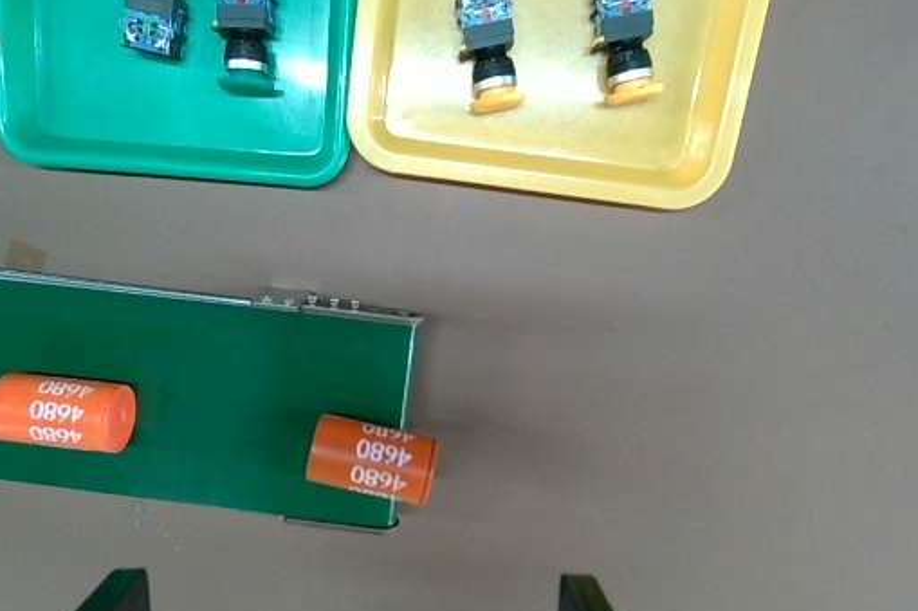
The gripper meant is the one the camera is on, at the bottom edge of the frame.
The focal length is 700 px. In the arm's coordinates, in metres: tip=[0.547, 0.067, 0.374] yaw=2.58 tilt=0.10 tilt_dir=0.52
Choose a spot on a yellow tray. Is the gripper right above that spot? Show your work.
Yellow tray: pixel (660, 154)
Going straight down, the gripper lands at: (406, 334)
Error right in the picture ≈ 0.182 m
Error up in the picture ≈ 0.119 m
Picture right, in the arm's axes = (cos(yaw), sin(yaw)) = (cos(2.58), sin(2.58)) = (-0.846, 0.533)
Picture up, in the arm's axes = (-sin(yaw), cos(yaw)) = (-0.533, -0.846)
Move = error right · picture right + error up · picture up = 0.182 · (-0.846, 0.533) + 0.119 · (-0.533, -0.846) = (-0.217, -0.004) m
Goal = tip + move = (0.547, 0.067) + (-0.217, -0.004) = (0.330, 0.063) m
Distance to move = √((-0.217)² + (-0.004)²) = 0.217 m
Lined up (within 0.02 m)? 0.217 ≥ 0.02, so no
